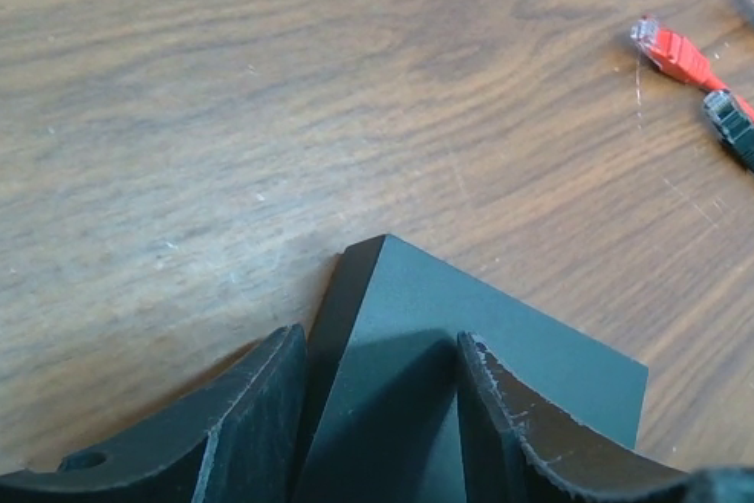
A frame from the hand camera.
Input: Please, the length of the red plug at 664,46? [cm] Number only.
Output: 4.0
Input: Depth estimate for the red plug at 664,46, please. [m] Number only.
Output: 0.246
